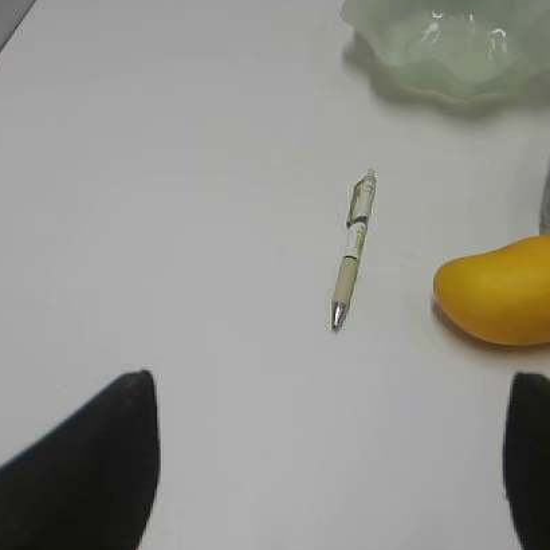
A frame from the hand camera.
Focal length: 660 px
- Please check if the fingers are aligned to the pen at x=365, y=187 within 4cm.
Options: Yes | No
- No
- Still short of the mango at x=545, y=287 after the jaws advance 10cm straight ahead?
Options: Yes | No
- Yes
- Please report the left/right offset of the mango at x=545, y=287 from the gripper.
Options: right 12.9cm | left 12.9cm
- right 12.9cm
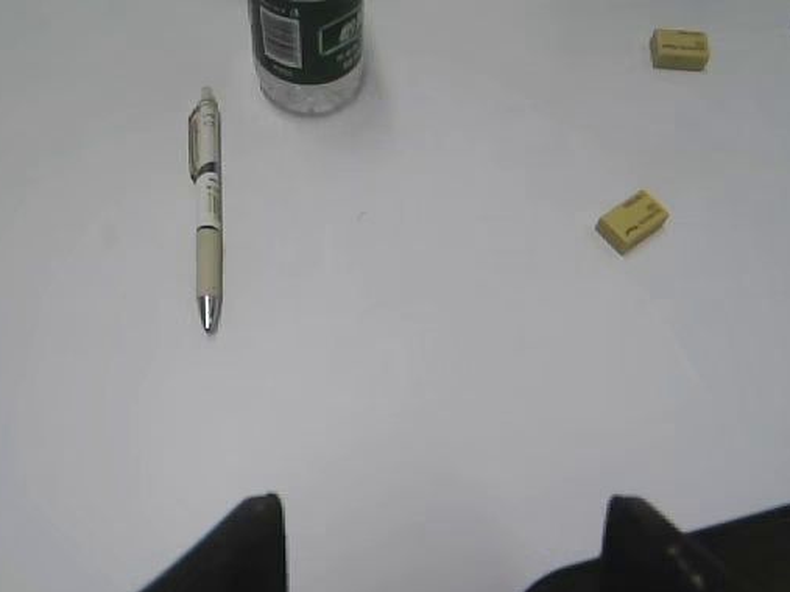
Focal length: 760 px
- Please check if the fingers are aligned to the yellow eraser at x=631, y=222 within 4cm.
Options: Yes | No
- No
- Still short of the pen at x=204, y=120 after the jaws advance 40cm straight ahead?
Options: Yes | No
- No
- Please report the left/right offset of the pen at x=204, y=120 from the gripper.
Options: left 12.2cm | right 12.2cm
- left 12.2cm
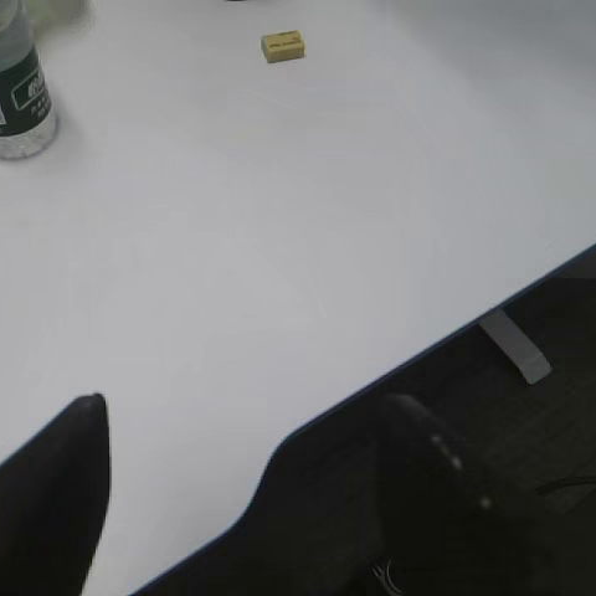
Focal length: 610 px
- Still short of the yellow eraser at x=281, y=46 after the jaws advance 99cm straight ahead?
Options: Yes | No
- No
- Please report the left/right offset of the yellow eraser at x=281, y=46 from the gripper.
Options: left 3.8cm | right 3.8cm
- right 3.8cm
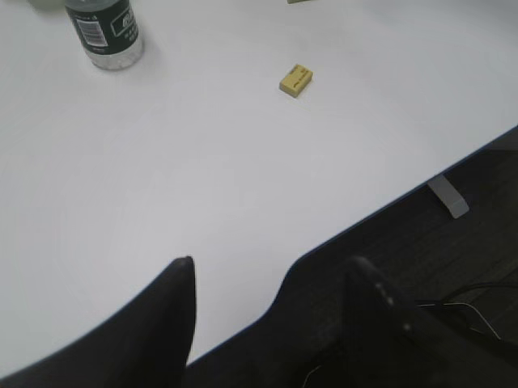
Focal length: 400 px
- Still short of the yellow eraser at x=299, y=77 after the jaws advance 20cm straight ahead?
Options: Yes | No
- Yes
- Please report the left/right offset of the yellow eraser at x=299, y=77 from the gripper.
Options: right 3.7cm | left 3.7cm
- right 3.7cm
